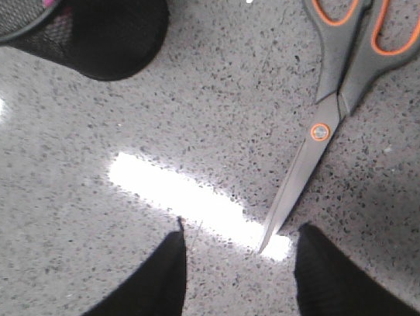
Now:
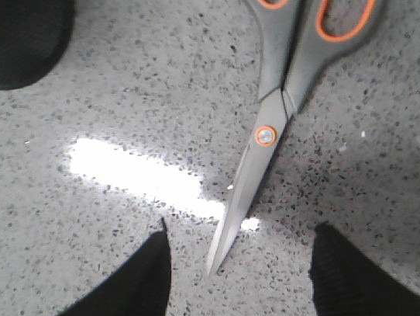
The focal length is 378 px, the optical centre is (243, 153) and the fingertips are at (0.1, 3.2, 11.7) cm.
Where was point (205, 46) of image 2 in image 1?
[274, 55]
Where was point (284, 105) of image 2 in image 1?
[339, 107]
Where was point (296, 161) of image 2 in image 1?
[345, 157]
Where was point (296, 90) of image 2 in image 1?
[350, 95]
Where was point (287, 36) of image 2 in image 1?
[345, 49]
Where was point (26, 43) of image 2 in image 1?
[127, 44]
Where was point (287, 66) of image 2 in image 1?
[344, 73]
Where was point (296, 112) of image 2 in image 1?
[348, 114]
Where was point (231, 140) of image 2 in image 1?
[288, 135]
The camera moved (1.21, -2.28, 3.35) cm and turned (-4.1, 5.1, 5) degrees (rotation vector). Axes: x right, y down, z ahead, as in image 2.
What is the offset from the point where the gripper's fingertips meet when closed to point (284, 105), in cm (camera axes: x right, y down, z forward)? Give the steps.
In image 1: (339, 107)
Lens distortion: small
Without the rotation = (339, 107) rotated by (4.1, -5.1, -5) degrees = (299, 74)
Shift in y = 74 − 105 = -31 px
Pixels from centre = 74 − 153 = -79 px
Depth = (focal length × move down − pixels from centre × move ahead) / shift = (378 × (-2.28) − (-79) × 3.35) / (-31) = (-861.84 − (-264.65)) / (-31) = -597.19 / (-31) = 19.3 cm
Right of the camera = (x − centre x) × depth / focal length = (284 − 243) × 19.3 / 378 = 2.1 cm
Down from the camera = (y − centre y) × depth / focal length = (105 − 153) × 19.3 / 378 = -2.5 cm
From the fingertips = (right, down, depth) − fingertips = (2.1, -2.5, 19.3) − (0.1, 3.2, 11.7) = (2.0, -5.7, 7.6) cm
Between the fingers? no
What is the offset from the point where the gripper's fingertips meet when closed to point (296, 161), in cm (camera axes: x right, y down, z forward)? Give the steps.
In image 1: (345, 157)
Lens distortion: small
Without the rotation = (345, 157) rotated by (4.1, -5.1, -5) degrees = (309, 123)
Shift in y = 123 − 161 = -38 px
Pixels from centre = 123 − 153 = -30 px
Depth = (focal length × move down − pixels from centre × move ahead) / shift = (378 × (-2.28) − (-30) × 3.35) / (-38) = (-861.84 − (-100.5)) / (-38) = -761.34 / (-38) = 20.0 cm
Right of the camera = (x − centre x) × depth / focal length = (296 − 243) × 20.0 / 378 = 2.8 cm
Down from the camera = (y − centre y) × depth / focal length = (161 − 153) × 20.0 / 378 = 0.4 cm
From the fingertips = (right, down, depth) − fingertips = (2.8, 0.4, 20.0) − (0.1, 3.2, 11.7) = (2.7, -2.8, 8.3) cm
Between the fingers? no
